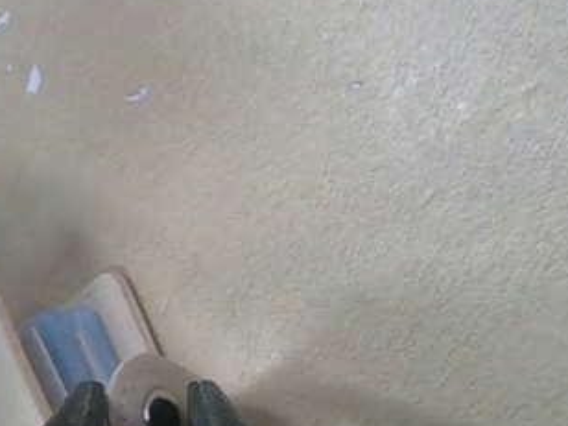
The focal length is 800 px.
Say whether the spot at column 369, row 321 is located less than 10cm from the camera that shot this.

No

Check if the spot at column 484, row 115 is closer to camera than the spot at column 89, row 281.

Yes

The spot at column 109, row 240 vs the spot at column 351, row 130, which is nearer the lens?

spot at column 351, row 130

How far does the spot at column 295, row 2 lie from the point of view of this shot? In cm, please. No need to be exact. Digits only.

17

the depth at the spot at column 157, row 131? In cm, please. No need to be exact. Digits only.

19

